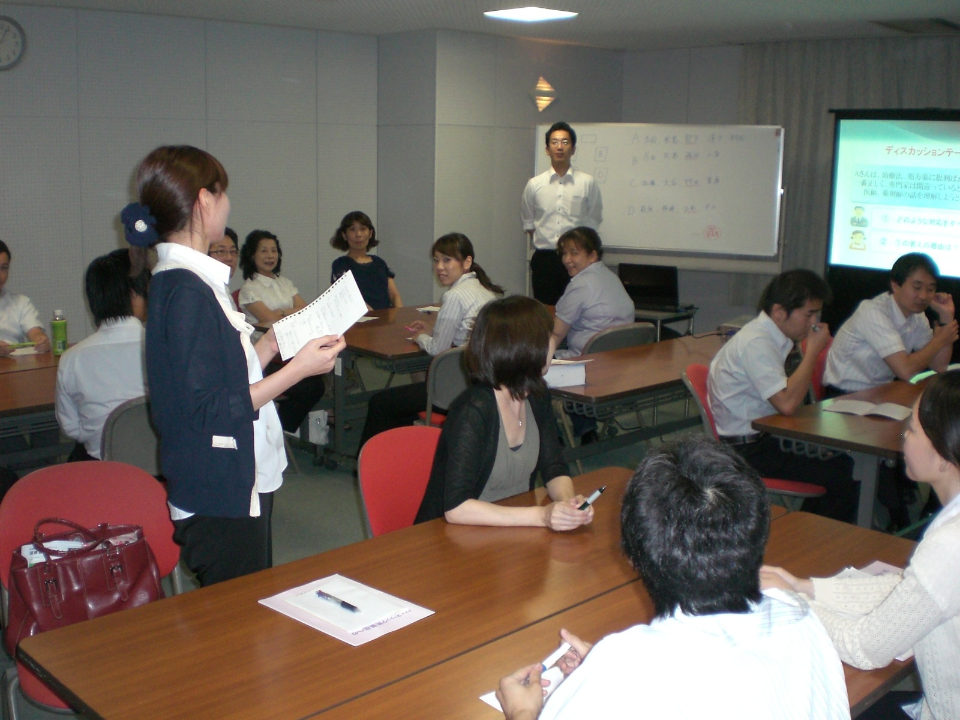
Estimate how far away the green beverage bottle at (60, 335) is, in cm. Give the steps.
Opposite edges: (58, 309), (59, 355)
Physical span ≈ 21.2 cm
Span in the image = √((59 − 58)² + (355 − 309)²) = 46 px
Focal length ≈ 1050 px
Depth = focal length × physical span / span in the image = 1050 × 21.2 / 46 = 483.9 cm
